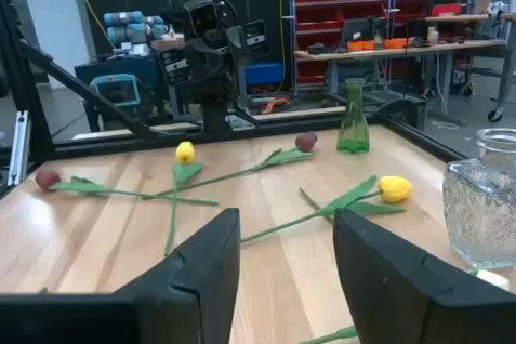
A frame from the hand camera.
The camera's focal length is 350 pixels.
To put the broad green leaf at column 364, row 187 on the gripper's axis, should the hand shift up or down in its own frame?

down

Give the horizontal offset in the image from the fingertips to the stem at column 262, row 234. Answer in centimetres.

left: 0.4

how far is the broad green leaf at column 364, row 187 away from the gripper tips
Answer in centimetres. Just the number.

36.4

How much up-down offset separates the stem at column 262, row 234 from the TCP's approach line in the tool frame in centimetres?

down: 17.0

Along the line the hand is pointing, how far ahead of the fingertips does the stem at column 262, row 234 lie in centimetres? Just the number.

26.0

